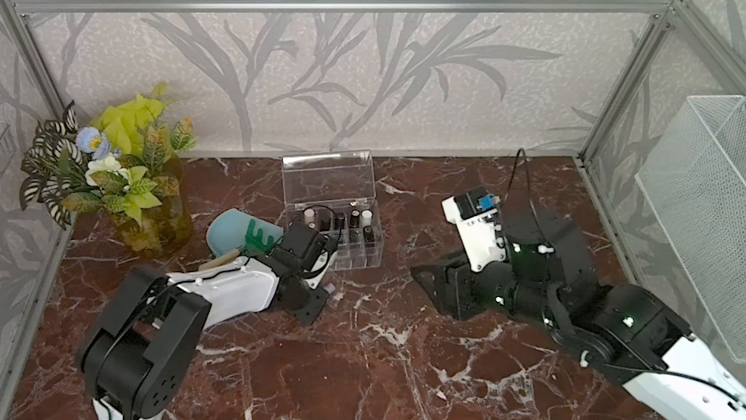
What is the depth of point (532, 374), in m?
0.907
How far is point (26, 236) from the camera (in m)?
1.066
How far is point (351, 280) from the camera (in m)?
1.022
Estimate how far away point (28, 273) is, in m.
1.068
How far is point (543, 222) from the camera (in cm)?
52.5
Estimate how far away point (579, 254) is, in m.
0.503
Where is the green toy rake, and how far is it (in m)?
(255, 240), 1.069 m
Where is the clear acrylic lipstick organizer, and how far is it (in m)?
(341, 183), 1.183 m
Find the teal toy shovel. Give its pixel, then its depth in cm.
(229, 229), 109.0 cm
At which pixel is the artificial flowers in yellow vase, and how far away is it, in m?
(123, 164), 0.898 m
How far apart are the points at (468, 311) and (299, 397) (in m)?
0.385
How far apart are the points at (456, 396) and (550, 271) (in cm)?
44.8
